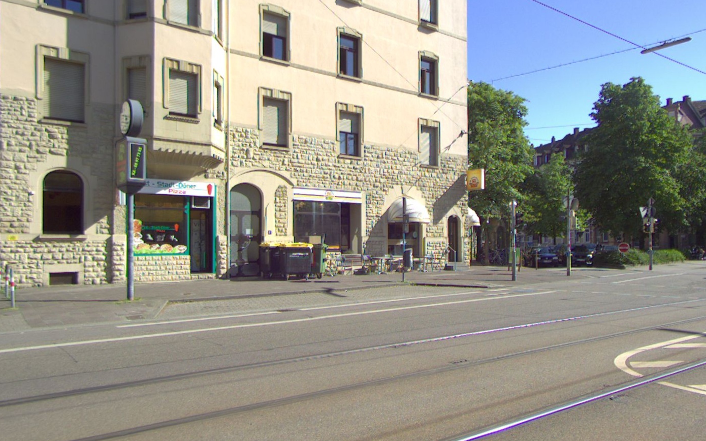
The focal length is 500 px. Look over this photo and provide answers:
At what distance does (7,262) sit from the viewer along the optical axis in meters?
14.8

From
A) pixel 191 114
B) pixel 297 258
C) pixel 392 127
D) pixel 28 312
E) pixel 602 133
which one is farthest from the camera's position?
pixel 602 133

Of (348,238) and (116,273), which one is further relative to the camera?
(348,238)

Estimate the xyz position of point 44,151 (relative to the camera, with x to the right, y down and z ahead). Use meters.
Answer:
(-9.73, -2.09, 15.50)

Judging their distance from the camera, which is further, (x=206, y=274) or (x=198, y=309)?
(x=206, y=274)

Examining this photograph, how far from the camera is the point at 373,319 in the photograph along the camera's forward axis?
9.91 meters

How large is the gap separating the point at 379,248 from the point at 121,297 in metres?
13.0

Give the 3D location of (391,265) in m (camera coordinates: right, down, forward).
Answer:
(1.81, 2.06, 23.86)

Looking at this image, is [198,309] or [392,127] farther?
[392,127]

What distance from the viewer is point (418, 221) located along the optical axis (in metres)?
25.3

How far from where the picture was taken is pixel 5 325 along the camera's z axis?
31.5ft

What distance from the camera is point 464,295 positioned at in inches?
570

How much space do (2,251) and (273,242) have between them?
8713 mm

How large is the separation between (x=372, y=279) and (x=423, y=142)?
9803mm

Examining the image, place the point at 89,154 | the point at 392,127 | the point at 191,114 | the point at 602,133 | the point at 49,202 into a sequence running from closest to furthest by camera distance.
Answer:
the point at 89,154 < the point at 191,114 < the point at 49,202 < the point at 392,127 < the point at 602,133

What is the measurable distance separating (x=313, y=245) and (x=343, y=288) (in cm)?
353

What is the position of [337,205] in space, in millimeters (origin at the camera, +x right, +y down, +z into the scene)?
(-722, -653, 22278)

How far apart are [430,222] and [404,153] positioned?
3.70m

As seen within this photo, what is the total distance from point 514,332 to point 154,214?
17.1m

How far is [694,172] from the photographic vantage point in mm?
39775

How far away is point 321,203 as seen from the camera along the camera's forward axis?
25.5m

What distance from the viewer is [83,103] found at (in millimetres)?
16239

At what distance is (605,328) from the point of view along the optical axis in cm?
835
